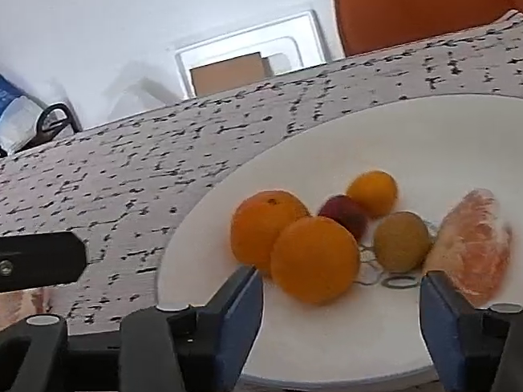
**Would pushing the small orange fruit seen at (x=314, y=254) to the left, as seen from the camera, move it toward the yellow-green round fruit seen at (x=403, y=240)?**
No

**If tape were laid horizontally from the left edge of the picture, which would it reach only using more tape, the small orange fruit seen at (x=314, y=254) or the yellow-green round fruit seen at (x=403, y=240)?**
The yellow-green round fruit

